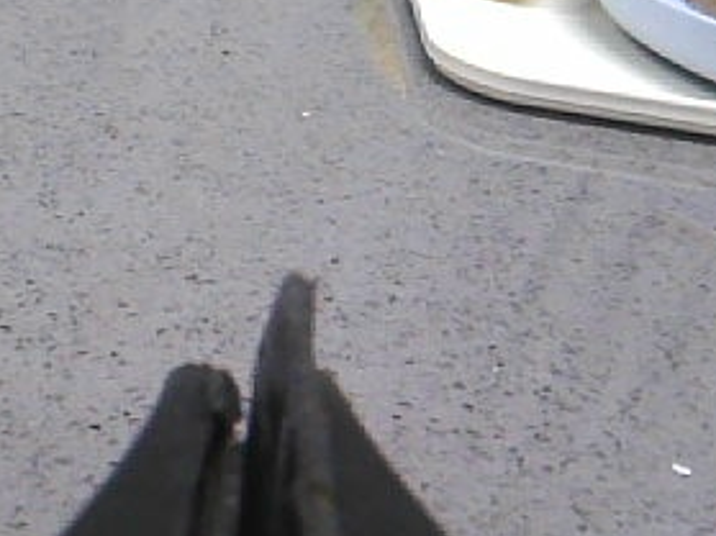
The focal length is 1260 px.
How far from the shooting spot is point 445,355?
0.963 ft

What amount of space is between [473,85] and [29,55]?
0.15 meters

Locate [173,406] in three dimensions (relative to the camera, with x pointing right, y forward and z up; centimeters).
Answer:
(-1.6, 11.1, -1.2)

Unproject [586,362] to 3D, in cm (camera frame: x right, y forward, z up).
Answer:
(5.3, 30.5, -2.2)

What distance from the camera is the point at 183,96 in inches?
15.63

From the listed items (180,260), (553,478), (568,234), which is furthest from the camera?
(568,234)

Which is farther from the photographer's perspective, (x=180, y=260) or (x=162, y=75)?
(x=162, y=75)

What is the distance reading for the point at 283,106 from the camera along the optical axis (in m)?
0.41

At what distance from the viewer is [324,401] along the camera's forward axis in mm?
109

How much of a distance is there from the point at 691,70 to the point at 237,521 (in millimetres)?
419

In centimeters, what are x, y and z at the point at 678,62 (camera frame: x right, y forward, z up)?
(12.3, 49.2, 7.9)

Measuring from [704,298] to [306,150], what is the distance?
0.12 meters

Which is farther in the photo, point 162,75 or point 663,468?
point 162,75

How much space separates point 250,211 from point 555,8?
0.907 ft

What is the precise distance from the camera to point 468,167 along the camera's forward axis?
39.3 centimetres

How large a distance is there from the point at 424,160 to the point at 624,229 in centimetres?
6.3

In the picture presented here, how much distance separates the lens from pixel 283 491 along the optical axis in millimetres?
102

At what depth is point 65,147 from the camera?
348 mm

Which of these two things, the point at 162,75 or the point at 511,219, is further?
the point at 162,75

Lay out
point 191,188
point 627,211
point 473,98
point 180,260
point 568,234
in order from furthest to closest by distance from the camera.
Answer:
point 473,98
point 627,211
point 568,234
point 191,188
point 180,260

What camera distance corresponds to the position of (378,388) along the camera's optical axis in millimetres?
276

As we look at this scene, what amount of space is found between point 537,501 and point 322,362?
0.06 meters

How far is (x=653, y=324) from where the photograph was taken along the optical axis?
328 millimetres
